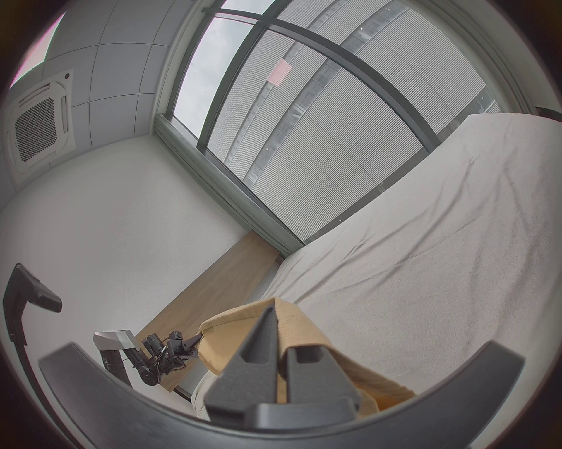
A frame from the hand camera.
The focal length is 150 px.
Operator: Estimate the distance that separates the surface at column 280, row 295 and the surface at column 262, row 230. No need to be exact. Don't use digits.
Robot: Seven hundred forty-four millimetres
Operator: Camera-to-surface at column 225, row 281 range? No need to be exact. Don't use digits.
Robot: One thousand one hundred forty-seven millimetres
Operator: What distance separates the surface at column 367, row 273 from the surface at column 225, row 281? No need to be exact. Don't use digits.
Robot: One thousand forty-three millimetres
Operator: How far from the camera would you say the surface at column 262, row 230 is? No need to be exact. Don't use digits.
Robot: One thousand five hundred eighteen millimetres
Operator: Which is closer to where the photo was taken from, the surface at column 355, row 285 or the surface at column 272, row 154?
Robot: The surface at column 355, row 285
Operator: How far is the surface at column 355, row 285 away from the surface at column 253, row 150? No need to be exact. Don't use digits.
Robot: One thousand three hundred sixty-seven millimetres
